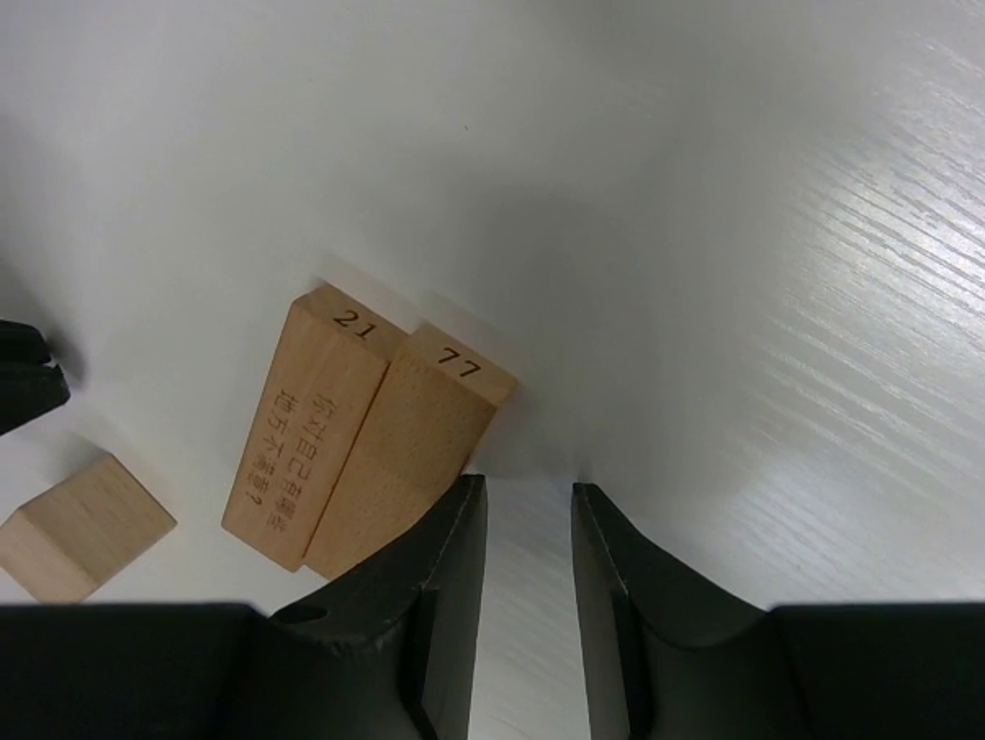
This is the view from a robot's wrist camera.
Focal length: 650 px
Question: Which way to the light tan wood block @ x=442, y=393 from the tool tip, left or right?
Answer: left

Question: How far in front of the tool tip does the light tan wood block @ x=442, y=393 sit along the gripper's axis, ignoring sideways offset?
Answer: ~8 mm

